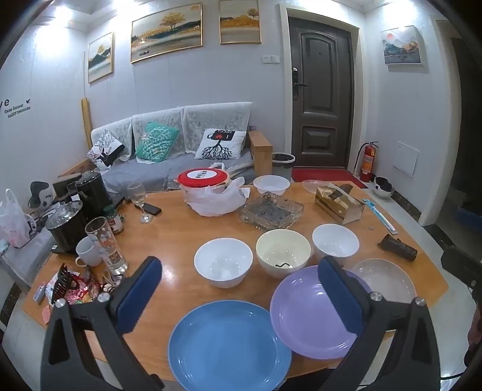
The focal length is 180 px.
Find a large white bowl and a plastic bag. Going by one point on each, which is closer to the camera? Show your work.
Large white bowl: at (223, 261), depth ≈ 41.0 cm
Plastic bag: at (210, 204), depth ≈ 55.6 cm
Comparison: 41.0 < 55.6
Closer: large white bowl
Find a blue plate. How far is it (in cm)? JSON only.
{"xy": [225, 345], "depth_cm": 24.9}
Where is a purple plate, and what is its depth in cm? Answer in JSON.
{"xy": [307, 322], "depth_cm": 26.3}
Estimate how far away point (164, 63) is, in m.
1.352
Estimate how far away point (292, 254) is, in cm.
41.4
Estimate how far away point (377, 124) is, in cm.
161.3
